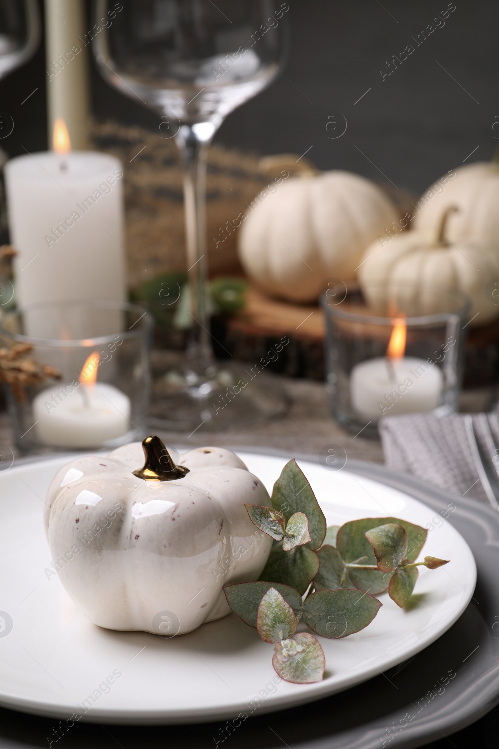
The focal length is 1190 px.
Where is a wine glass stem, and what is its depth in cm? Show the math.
Position in the image: (196, 248)
Endpoints: (189, 126), (201, 376)
Size in the image = √((201 - 189)² + (376 - 126)²) = 250 px
Actual size ≈ 15.2 cm
Distance = focal length · actual size / size in the image = 1190 · 15.2 / 250 = 72.4 cm
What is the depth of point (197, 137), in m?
0.694
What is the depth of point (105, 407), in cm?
63.1
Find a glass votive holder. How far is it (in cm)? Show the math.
Position in the image: (393, 354)
Endpoints: (327, 386), (467, 314)
Size in the image = √((467 - 327)² + (386 - 314)²) = 157 px
Actual size ≈ 9.1 cm
Distance = focal length · actual size / size in the image = 1190 · 9.1 / 157 = 69.0 cm
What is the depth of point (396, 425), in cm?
60.8
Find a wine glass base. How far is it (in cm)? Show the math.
Position in the image: (216, 401)
Endpoints: (150, 409), (286, 394)
Size in the image = √((286 - 150)² + (409 - 394)²) = 137 px
Actual size ≈ 8.2 cm
Distance = focal length · actual size / size in the image = 1190 · 8.2 / 137 = 71.2 cm
